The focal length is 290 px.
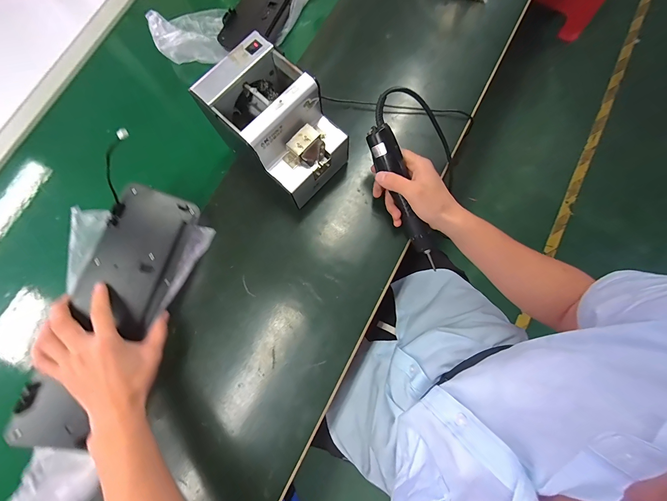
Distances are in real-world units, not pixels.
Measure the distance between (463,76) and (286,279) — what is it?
1.630 ft

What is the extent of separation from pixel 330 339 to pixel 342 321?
3.4cm

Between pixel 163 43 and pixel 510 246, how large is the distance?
66.0cm

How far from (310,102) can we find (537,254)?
0.392 m

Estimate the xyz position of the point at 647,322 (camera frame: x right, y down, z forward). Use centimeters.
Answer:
(26.3, 6.0, 24.2)

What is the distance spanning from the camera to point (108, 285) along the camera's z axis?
40.9 cm

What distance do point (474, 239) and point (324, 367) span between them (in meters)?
0.299

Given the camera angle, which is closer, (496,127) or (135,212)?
(135,212)

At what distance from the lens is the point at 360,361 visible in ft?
1.872

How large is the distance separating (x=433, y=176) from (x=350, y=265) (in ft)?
0.613

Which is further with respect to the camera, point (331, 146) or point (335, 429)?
point (335, 429)

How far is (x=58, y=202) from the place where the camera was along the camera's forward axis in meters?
1.078

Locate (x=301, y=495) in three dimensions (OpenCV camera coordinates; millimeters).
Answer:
(-110, 853, 1009)

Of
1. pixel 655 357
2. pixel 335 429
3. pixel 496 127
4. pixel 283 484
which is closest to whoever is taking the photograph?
pixel 655 357

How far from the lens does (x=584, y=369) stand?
252 millimetres

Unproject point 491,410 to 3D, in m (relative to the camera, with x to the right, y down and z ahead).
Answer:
(0.154, 0.156, 0.282)

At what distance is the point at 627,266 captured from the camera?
1060 millimetres

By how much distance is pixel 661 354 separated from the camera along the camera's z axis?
217 millimetres

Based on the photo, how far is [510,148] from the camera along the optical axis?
1.293m

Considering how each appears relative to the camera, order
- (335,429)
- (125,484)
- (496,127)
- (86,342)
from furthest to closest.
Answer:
1. (496,127)
2. (335,429)
3. (86,342)
4. (125,484)

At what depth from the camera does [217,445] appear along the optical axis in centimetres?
43.1

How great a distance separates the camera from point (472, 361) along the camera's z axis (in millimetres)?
456

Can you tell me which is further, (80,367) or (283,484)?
(283,484)
